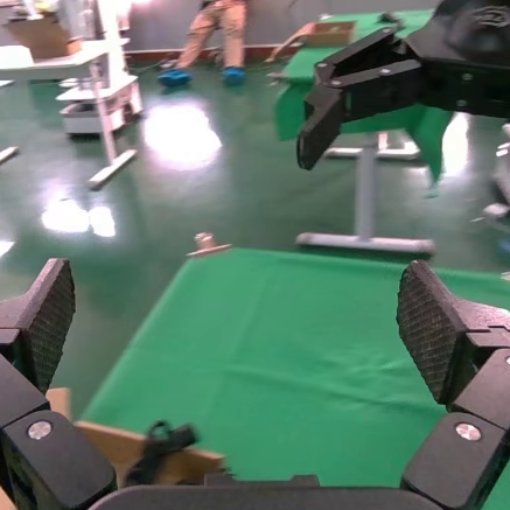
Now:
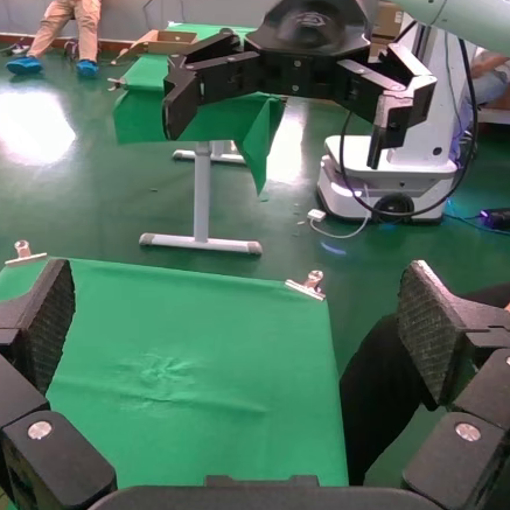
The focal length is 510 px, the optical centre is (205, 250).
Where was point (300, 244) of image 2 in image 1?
[477, 243]
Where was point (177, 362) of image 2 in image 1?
[388, 360]
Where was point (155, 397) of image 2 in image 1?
[369, 398]
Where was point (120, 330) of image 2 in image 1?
[317, 324]
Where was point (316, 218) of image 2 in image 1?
[497, 215]
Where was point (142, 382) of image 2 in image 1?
[350, 380]
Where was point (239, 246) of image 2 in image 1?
[407, 246]
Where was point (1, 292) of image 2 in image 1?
[188, 282]
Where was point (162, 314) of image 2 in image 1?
[362, 308]
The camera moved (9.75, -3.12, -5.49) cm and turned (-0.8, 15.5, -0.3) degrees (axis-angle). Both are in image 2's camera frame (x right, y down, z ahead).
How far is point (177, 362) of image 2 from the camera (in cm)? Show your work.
In image 1: (388, 360)
Lens distortion: small
Without the rotation = (388, 360) rotated by (0.8, -15.5, 0.3) degrees = (242, 347)
Disparity in x = 242 - 177 = 65 px
Pixels from centre = 242 - 205 = 37 px
Depth = (focal length * move right - pixels from centre * move ahead) / disparity = (510 * 9.75 - 37 * (-5.49)) / 65 = (4972.5 - (-203.13)) / 65 = 5175.63 / 65 = 79.6 cm
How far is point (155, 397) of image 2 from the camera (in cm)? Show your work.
In image 1: (369, 398)
Lens distortion: small
Without the rotation = (369, 398) rotated by (0.8, -15.5, 0.3) degrees = (225, 384)
Disparity in x = 225 - 155 = 70 px
Pixels from centre = 225 - 205 = 20 px
Depth = (focal length * move right - pixels from centre * move ahead) / disparity = (510 * 9.75 - 20 * (-5.49)) / 70 = (4972.5 - (-109.8)) / 70 = 5082.3 / 70 = 72.6 cm
